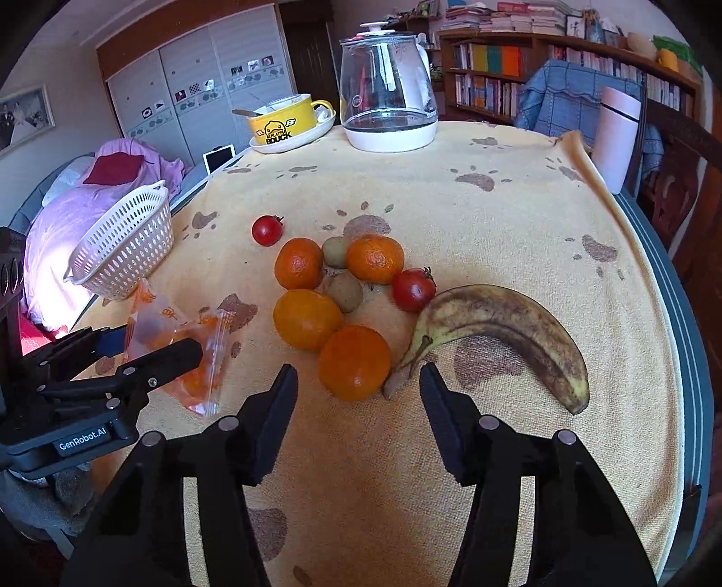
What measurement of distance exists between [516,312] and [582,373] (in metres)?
0.06

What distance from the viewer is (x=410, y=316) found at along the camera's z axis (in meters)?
0.18

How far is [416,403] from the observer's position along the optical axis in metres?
0.14

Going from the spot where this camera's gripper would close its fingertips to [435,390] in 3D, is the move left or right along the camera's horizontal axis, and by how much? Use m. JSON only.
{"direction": "right", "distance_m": 0.028}

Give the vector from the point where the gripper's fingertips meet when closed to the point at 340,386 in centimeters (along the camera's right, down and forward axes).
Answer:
(-1.0, 0.7, 0.3)

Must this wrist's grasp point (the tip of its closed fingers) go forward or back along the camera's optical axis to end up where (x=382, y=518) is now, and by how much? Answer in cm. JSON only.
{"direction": "back", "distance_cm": 2.6}

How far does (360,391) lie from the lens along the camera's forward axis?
0.13 meters

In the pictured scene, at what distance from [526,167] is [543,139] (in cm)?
16.0

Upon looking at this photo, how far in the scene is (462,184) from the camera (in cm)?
27.3

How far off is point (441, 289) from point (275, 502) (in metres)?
0.17

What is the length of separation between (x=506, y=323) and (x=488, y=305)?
15 mm

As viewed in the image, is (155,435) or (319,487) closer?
(155,435)

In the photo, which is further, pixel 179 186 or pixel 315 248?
pixel 179 186

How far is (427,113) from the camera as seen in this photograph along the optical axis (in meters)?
0.33

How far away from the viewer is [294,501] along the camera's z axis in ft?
0.37

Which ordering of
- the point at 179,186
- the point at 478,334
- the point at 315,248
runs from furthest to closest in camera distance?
the point at 179,186, the point at 315,248, the point at 478,334

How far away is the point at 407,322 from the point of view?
17.8 centimetres

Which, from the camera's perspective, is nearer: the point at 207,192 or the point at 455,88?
the point at 207,192

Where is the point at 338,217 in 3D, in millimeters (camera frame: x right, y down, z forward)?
(-20, -79, 269)

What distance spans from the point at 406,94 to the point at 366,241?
0.28 metres

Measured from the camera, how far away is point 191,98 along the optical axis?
7.581 ft

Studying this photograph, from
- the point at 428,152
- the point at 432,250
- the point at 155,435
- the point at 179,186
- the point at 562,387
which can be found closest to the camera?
the point at 155,435

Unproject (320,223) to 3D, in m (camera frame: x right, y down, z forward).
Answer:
(-0.038, -0.074, 0.268)

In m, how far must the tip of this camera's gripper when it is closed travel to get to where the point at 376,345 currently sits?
0.02

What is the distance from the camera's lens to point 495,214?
23.5 cm

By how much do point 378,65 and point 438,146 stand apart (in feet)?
0.50

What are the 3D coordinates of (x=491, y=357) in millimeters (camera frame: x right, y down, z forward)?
(81, 36, 152)
